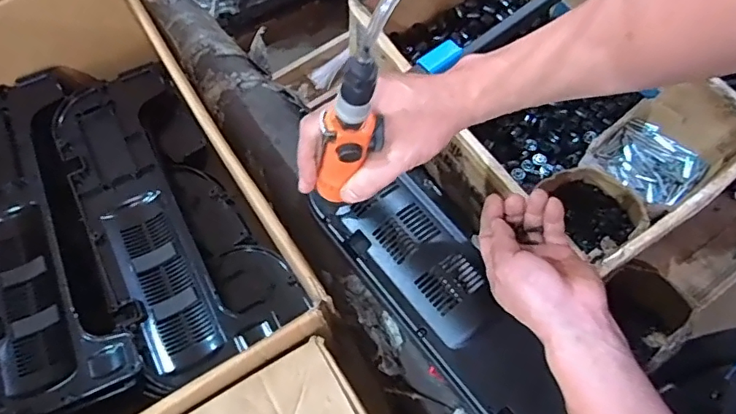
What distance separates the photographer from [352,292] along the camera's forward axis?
612mm

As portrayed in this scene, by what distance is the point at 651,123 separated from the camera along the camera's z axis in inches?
32.97

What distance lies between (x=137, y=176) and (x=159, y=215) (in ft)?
0.227

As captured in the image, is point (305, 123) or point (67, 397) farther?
point (67, 397)

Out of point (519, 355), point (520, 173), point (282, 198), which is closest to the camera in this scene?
point (519, 355)

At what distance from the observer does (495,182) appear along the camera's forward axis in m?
0.673

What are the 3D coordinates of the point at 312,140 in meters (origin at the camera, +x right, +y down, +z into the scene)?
(-0.045, -0.054, 0.430)

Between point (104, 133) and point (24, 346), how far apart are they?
30.1 cm

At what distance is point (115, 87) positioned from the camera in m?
0.773

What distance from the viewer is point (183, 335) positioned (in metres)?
0.624

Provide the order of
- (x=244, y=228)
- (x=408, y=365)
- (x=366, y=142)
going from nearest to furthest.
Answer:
1. (x=366, y=142)
2. (x=408, y=365)
3. (x=244, y=228)

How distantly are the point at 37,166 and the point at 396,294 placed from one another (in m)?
0.520

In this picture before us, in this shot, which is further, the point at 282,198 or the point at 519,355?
the point at 282,198

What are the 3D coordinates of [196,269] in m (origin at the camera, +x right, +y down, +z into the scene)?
(-0.221, 0.081, 0.668)

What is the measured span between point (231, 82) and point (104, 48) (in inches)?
9.71

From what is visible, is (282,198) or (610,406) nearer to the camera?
(610,406)

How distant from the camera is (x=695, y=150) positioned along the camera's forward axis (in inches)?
31.55

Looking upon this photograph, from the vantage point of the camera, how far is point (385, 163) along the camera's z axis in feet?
1.386

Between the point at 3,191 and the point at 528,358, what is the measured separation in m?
0.679

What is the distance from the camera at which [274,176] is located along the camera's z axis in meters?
0.662

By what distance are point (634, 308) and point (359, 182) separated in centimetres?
58.6

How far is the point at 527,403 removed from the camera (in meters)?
0.515

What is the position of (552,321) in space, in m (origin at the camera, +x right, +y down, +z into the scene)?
(0.156, 0.098, 0.448)
